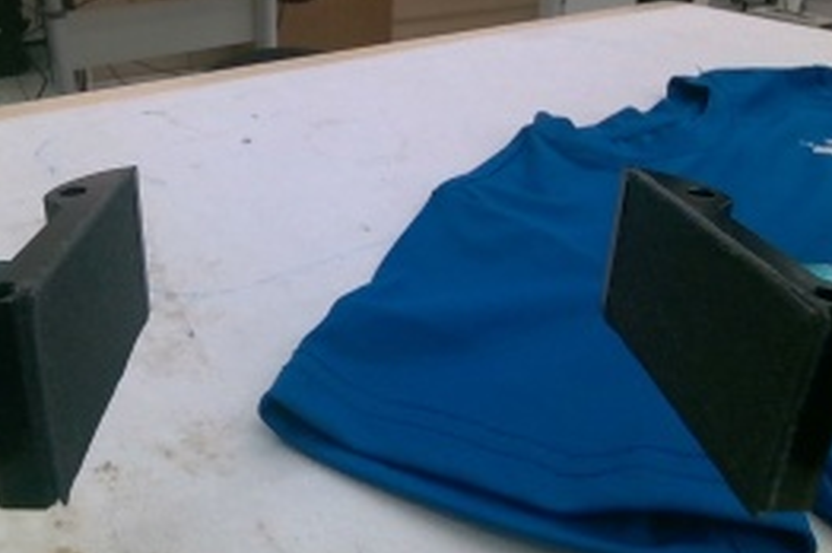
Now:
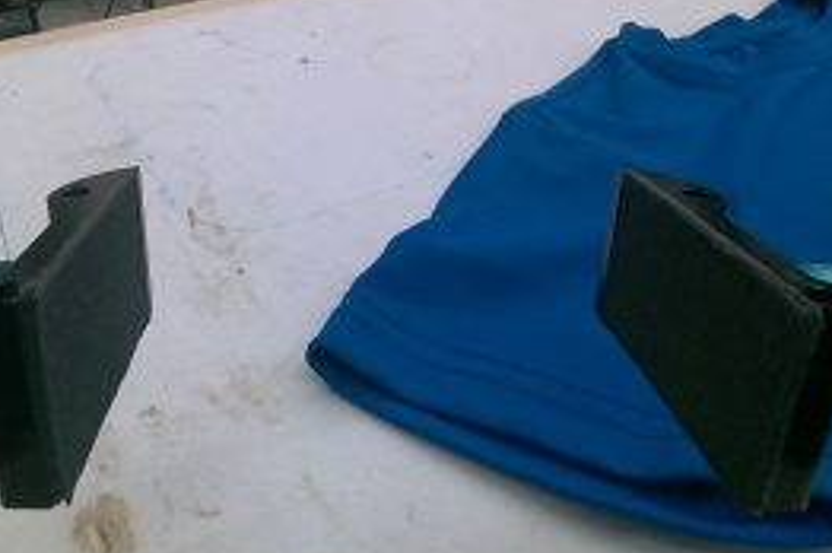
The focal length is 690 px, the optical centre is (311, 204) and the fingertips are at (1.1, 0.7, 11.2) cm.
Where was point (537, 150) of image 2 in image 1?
[466, 223]
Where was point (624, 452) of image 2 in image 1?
[553, 489]
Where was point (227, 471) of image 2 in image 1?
[183, 522]
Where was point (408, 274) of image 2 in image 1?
[352, 333]
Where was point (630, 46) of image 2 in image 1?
[543, 132]
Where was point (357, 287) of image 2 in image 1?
[305, 345]
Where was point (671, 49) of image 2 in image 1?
[579, 136]
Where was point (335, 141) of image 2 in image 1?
[278, 214]
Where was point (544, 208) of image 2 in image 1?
[474, 274]
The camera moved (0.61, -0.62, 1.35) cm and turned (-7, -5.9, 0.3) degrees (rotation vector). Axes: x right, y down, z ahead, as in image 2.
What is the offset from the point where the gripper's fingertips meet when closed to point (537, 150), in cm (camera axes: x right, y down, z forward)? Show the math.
Match in image 1: (466, 223)
Lens distortion: small, but the point shifts too little to triangulate reliably
Depth by eye ≈ 23.8 cm
Right of the camera = (x − centre x) × depth / focal length = (537 − 311) × 23.8 / 690 = 7.8 cm
Down from the camera = (y − centre y) × depth / focal length = (150 − 204) × 23.8 / 690 = -1.9 cm
From the fingertips = (right, down, depth) − fingertips = (7.8, -1.9, 23.8) − (1.1, 0.7, 11.2) = (6.7, -2.6, 12.6) cm
Would the fingertips close on that exact spot? no
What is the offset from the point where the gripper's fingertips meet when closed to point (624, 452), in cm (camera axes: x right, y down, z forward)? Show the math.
Match in image 1: (553, 489)
Lens distortion: small
Corrected for the turn = (553, 489) rotated by (7, 5.9, -0.3) degrees = (625, 403)
Parallax in y = 403 − 452 = -49 px
Pixels from centre = 403 − 204 = 199 px
Depth = (focal length × move down − pixels from centre × move ahead) / parallax = (690 × (-0.62) − 199 × 1.35) / (-49) = (-427.8 − 268.65) / (-49) = -696.45 / (-49) = 14.2 cm
Right of the camera = (x − centre x) × depth / focal length = (624 − 311) × 14.2 / 690 = 6.4 cm
Down from the camera = (y − centre y) × depth / focal length = (452 − 204) × 14.2 / 690 = 5.1 cm
From the fingertips = (right, down, depth) − fingertips = (6.4, 5.1, 14.2) − (1.1, 0.7, 11.2) = (5.3, 4.4, 3.0) cm
Would the fingertips close on that exact spot? no
